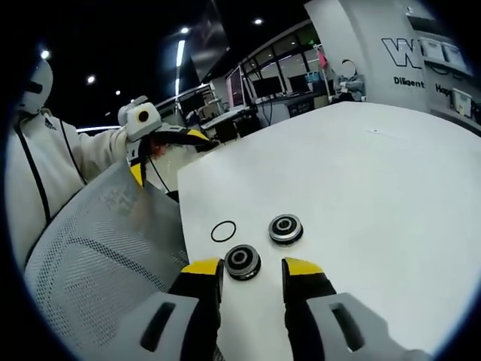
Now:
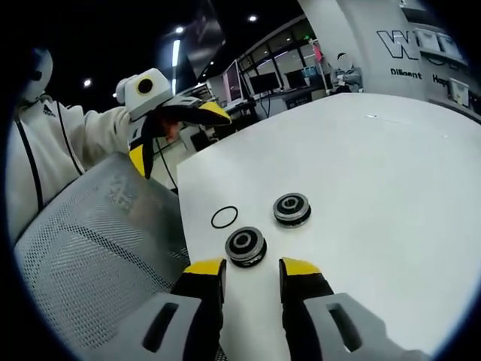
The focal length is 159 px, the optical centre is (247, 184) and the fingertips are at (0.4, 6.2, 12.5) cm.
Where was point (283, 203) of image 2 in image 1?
[278, 224]
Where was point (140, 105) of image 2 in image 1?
[139, 130]
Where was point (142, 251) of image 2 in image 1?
[145, 259]
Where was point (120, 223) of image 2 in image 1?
[124, 234]
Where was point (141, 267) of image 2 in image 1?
[145, 274]
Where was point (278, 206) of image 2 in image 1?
[273, 226]
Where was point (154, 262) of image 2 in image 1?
[156, 269]
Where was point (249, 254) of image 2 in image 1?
[245, 270]
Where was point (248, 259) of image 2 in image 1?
[244, 274]
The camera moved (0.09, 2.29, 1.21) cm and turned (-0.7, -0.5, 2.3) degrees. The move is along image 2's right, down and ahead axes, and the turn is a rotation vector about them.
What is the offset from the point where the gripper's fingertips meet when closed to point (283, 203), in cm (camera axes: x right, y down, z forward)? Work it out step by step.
Same point in image 1: (278, 224)
Lens distortion: small
Without the rotation = (278, 224) rotated by (0.7, 0.5, -2.3) degrees = (281, 221)
Disparity in y = 221 - 203 = 18 px
Pixels from centre = 221 - 184 = 37 px
Depth = (focal length × move down - pixels from centre × move ahead) / disparity = (159 × 2.29 - 37 × 1.21) / 18 = (364.11 - 44.77) / 18 = 319.34 / 18 = 17.7 cm
Right of the camera = (x - centre x) × depth / focal length = (283 - 247) × 17.7 / 159 = 4.0 cm
Down from the camera = (y - centre y) × depth / focal length = (203 - 184) × 17.7 / 159 = 2.1 cm
Offset = (right, down, depth) - fingertips = (4.0, 2.1, 17.7) - (0.4, 6.2, 12.5) = (3.6, -4.1, 5.2) cm
Between the fingers? no
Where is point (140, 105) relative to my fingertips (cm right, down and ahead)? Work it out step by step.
Same point in image 1: (139, 130)
Lens distortion: too large to triangulate
Depth by eye ≈ 17.3 cm
Right of the camera ≈ -15.6 cm
Down from the camera ≈ -11.5 cm
Offset = (right, down, depth) - fingertips = (-15.6, -11.5, 17.3) - (0.4, 6.2, 12.5) = (-16.0, -17.7, 4.8) cm
Between the fingers? no
